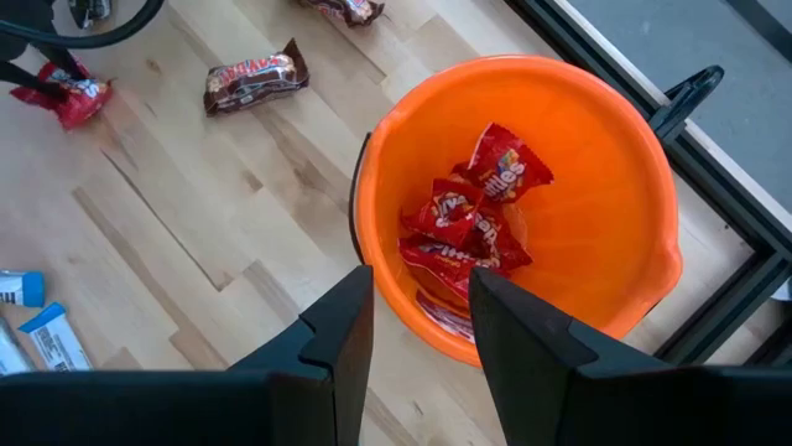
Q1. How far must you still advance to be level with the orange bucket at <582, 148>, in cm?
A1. 15.5 cm more.

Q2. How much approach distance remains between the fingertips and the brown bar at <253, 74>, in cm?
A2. 25.6 cm.

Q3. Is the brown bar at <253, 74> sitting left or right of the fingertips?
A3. Left, as far as I can tell.

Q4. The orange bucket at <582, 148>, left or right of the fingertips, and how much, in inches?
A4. For the orange bucket at <582, 148>: 4.2 in right.

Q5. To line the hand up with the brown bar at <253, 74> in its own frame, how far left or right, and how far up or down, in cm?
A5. It's 12.7 cm left and 5.1 cm up.

